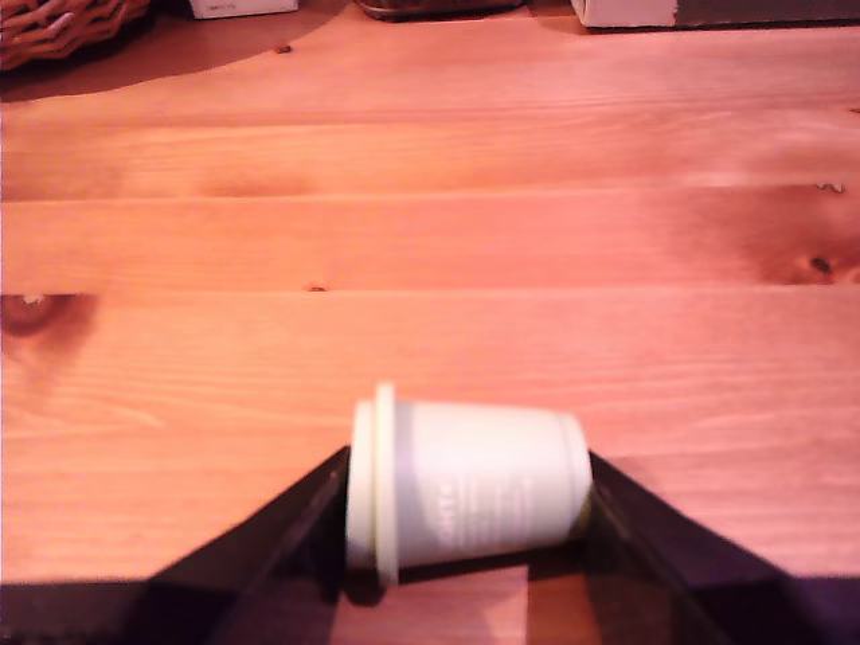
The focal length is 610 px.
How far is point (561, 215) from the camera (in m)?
0.199
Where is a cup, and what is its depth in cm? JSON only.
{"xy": [452, 480], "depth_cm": 10.6}
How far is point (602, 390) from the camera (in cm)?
15.2
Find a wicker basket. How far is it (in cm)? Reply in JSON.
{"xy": [36, 27], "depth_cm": 25.9}
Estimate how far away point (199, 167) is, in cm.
23.2
